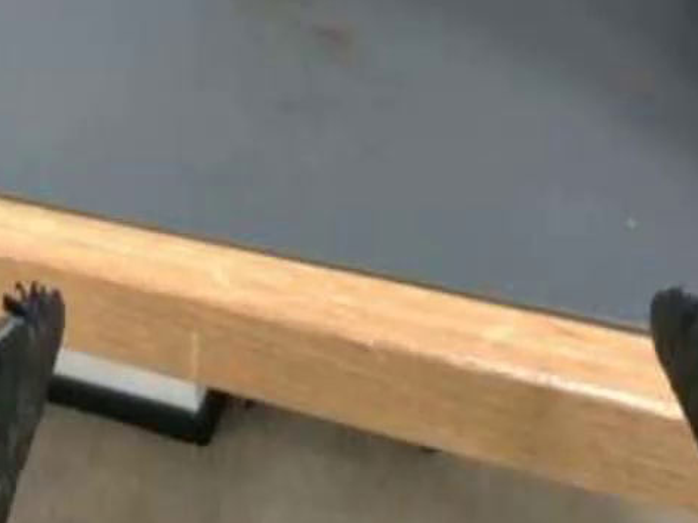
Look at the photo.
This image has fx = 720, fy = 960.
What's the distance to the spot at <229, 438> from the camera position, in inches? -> 49.1 inches
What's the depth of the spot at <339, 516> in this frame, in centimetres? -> 114.6 centimetres
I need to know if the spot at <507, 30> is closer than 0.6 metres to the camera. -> yes
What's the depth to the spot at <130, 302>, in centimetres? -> 18.8 centimetres
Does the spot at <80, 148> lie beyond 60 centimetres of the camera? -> no
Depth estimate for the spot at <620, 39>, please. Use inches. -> 11.9 inches
